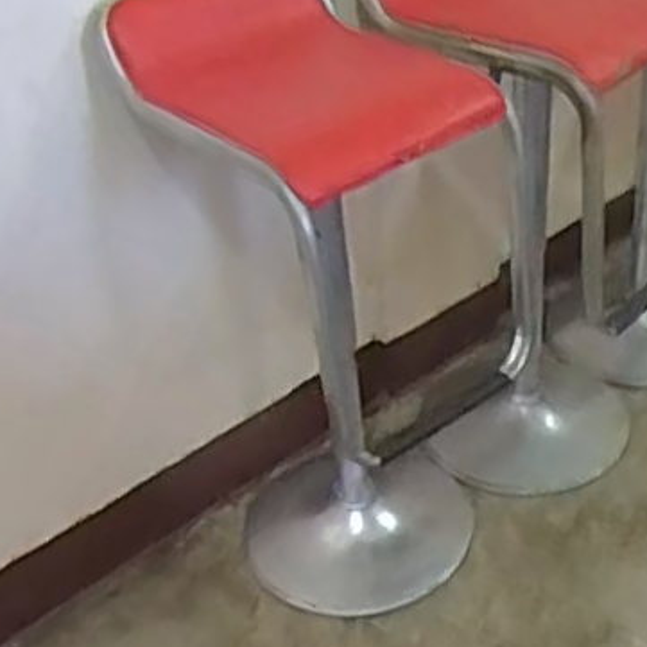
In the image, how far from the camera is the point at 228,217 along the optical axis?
1632mm

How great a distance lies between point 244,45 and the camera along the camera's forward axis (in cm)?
148.8

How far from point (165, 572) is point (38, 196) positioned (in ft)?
2.02

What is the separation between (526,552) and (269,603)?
0.42 metres

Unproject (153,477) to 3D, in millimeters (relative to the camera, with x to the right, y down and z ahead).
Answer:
(-266, 243, 1661)

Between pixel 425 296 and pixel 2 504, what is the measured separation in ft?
2.96

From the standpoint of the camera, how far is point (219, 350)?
5.596ft

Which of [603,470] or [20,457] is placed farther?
[603,470]

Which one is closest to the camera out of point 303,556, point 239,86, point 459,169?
point 239,86

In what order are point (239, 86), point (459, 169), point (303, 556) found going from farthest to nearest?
point (459, 169)
point (303, 556)
point (239, 86)

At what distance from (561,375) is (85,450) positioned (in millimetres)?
970

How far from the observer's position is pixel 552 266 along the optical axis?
82.72 inches

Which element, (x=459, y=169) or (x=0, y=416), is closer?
(x=0, y=416)

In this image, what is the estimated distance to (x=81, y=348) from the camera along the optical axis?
158.0cm

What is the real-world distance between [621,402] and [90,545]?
3.216ft

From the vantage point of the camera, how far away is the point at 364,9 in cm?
158.0

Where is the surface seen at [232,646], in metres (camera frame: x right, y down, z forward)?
(-0.135, 0.475, 1.534)

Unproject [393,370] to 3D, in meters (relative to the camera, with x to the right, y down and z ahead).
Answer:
(0.135, 0.090, 2.015)

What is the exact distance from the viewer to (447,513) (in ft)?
5.60

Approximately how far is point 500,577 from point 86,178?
86.3cm

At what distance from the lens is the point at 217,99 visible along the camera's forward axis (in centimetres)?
148.4

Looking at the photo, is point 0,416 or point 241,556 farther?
point 241,556

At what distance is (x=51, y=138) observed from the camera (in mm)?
1486
